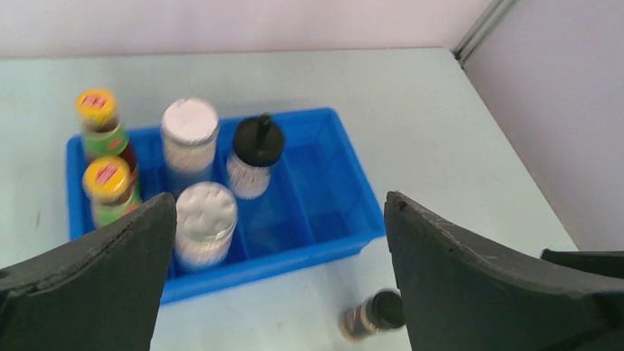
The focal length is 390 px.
If the hand keeps moving straight where it points, how far until the fingertips are level with the vial at column 259, row 137? Tell me briefly. The vial at column 259, row 137: 0.225 m.
The black-lidded jar at column 373, row 317 closer than 0.2 m to the fingertips? (Y/N) N.
Distance the end effector must still advance to draw even with the blue plastic divided tray at column 320, row 175? Tell me briefly. Estimated 0.271 m.
sideways offset the blue plastic divided tray at column 320, row 175 vs gripper
Tell me briefly. Estimate: 0.057 m to the right.
Quick one: is the vial at column 259, row 137 leftward of the tool tip? (Y/N) Y.
